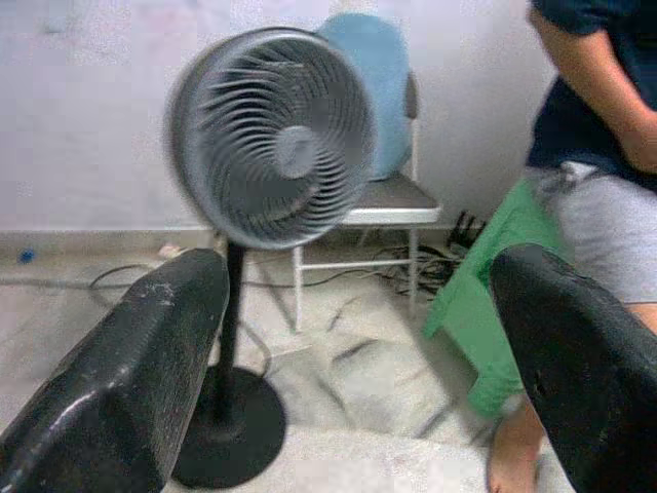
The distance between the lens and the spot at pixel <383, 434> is 37.4 inches.
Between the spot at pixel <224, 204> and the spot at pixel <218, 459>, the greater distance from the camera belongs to the spot at pixel <218, 459>.
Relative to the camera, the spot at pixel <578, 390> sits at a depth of 2.7 inches.
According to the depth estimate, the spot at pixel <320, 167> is 20.8 inches from the camera.
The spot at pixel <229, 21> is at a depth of 41.4 inches.
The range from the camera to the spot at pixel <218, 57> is 16.3 inches.
